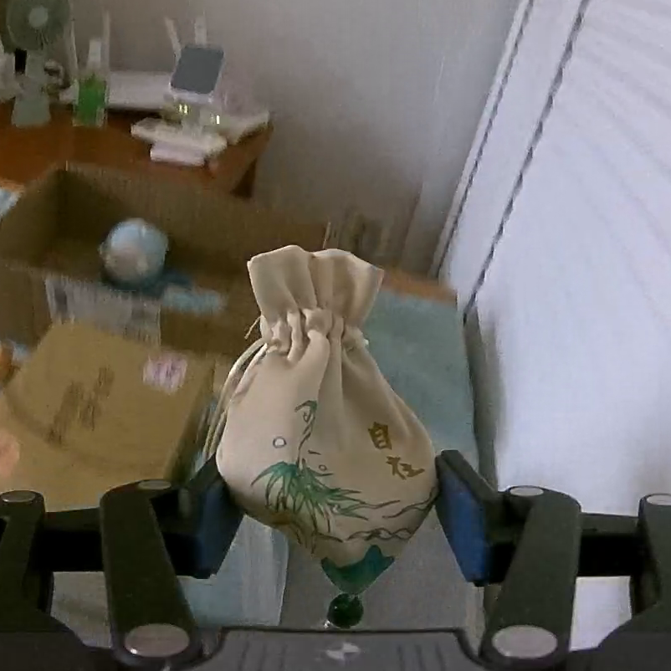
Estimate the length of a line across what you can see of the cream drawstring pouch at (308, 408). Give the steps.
Actual size ≈ 7.7 cm
Edge pixels: (263, 253), (361, 591)
Size in the image = √((361 − 263)² + (591 − 253)²) = 352 px
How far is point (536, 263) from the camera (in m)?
0.43
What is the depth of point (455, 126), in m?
0.98
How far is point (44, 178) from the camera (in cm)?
42.3
